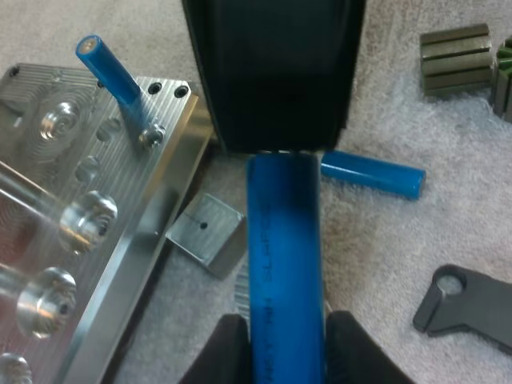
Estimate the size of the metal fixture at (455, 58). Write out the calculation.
Actual size ~ 3.9 cm
Opposite edges: (450, 29), (461, 91)
Size in the image = sqrt((461 - 450)**2 + (91 - 29)**2) = 63 px
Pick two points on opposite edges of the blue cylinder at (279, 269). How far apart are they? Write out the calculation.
Actual size ~ 1.4 cm
Opposite edges: (249, 270), (321, 268)
Size in the image = sqrt((321 - 249)**2 + (270 - 268)**2) = 72 px
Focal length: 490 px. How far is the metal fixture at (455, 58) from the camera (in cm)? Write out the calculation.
Depth = focal length * actual size / size in the image = 490 * 3.9 / 63 = 30.3 cm
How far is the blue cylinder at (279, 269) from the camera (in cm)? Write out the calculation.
Depth = focal length * actual size / size in the image = 490 * 1.4 / 72 = 9.5 cm
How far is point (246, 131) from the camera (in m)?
0.097
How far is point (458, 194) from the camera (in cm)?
29.8
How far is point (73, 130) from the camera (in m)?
0.343
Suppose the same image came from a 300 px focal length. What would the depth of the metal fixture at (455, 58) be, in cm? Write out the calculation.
Depth = focal length * actual size / size in the image = 300 * 3.9 / 63 = 18.6 cm
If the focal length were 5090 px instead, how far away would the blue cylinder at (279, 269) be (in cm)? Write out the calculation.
Depth = focal length * actual size / size in the image = 5090 * 1.4 / 72 = 99.0 cm
